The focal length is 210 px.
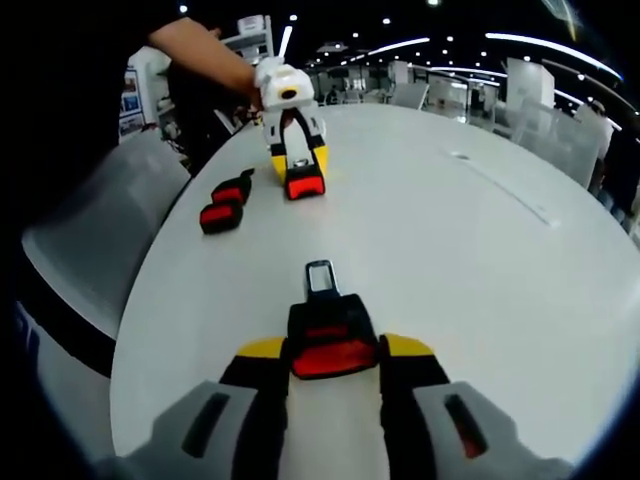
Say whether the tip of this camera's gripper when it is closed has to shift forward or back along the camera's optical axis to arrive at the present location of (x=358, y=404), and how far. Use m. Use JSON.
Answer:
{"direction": "back", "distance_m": 0.028}

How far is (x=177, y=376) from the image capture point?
0.108 metres

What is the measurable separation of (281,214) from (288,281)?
0.106 metres

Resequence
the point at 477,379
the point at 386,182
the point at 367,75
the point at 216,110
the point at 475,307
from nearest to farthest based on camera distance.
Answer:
the point at 477,379, the point at 475,307, the point at 386,182, the point at 216,110, the point at 367,75

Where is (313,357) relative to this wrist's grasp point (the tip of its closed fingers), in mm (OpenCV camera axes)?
(-11, -4, -28)

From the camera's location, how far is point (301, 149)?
1.541ft

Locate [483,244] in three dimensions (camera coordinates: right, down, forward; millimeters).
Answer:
(166, -1, 180)

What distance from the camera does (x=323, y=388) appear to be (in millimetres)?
107

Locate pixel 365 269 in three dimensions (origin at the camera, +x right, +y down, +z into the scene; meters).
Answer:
(0.032, 0.021, 0.176)

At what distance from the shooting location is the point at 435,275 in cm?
16.2

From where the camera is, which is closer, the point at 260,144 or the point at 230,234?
the point at 230,234

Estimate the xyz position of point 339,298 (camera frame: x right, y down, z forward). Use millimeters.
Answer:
(8, 34, 131)

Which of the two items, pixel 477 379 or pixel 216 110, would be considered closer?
pixel 477 379

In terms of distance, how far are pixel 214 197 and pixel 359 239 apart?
0.205 metres

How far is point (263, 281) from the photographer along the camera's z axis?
0.176 m

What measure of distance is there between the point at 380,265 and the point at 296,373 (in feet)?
0.373

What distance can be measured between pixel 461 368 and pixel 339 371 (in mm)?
84

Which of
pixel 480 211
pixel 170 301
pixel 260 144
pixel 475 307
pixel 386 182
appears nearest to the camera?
pixel 475 307

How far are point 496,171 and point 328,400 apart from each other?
1.579 ft

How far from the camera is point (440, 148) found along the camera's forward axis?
16.18 inches

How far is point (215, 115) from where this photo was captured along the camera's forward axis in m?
0.924

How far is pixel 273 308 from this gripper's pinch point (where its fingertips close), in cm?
5.6

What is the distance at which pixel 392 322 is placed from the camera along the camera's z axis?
13.7 centimetres

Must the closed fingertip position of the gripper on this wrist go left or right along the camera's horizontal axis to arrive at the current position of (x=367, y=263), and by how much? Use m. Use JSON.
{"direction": "right", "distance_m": 0.031}

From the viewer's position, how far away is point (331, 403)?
0.325ft

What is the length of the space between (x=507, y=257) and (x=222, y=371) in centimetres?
27.8

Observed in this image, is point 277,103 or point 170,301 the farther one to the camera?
point 277,103
